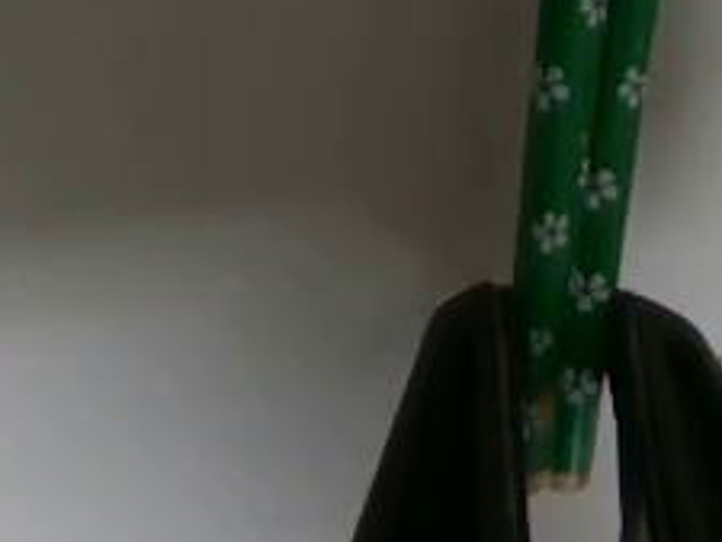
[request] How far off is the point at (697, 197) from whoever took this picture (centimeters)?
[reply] Approximately 15.0 centimeters.
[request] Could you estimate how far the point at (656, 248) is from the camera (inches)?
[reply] Maybe 6.0 inches.
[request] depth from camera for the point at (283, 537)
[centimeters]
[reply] It's roughly 16.5 centimeters from the lens.
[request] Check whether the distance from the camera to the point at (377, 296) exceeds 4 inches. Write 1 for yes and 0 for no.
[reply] 1
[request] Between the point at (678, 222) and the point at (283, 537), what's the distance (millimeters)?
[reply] It's about 77 millimeters.
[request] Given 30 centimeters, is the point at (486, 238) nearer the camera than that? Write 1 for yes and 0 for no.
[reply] 1
